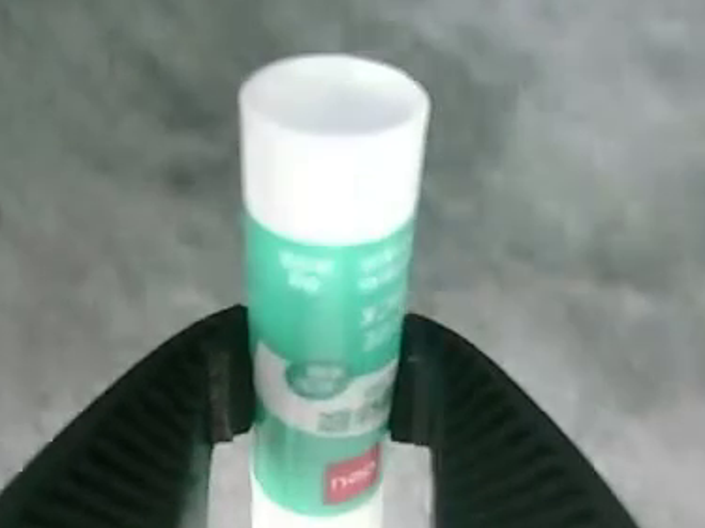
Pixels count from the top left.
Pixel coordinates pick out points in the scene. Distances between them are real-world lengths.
(1) Please determine how far apart pixel 296,25 and pixel 179,53 are.
Solution: Roughly 1.7 centimetres.
(2) Please determine how far apart pixel 164,2 and pixel 234,233 are.
Solution: Roughly 4.0 centimetres.
(3) Please determine how far apart pixel 662,106 and pixel 217,354 are.
Solution: Roughly 6.6 centimetres.
(4) Which is farther from the spot the photo was taken from, pixel 234,233 or pixel 296,25?
Solution: Pixel 234,233.
(5) distance camera pixel 42,339
Solution: Roughly 16.0 centimetres.
(6) Please report the distance between the lens and pixel 662,106.
Solution: Roughly 10.5 centimetres.
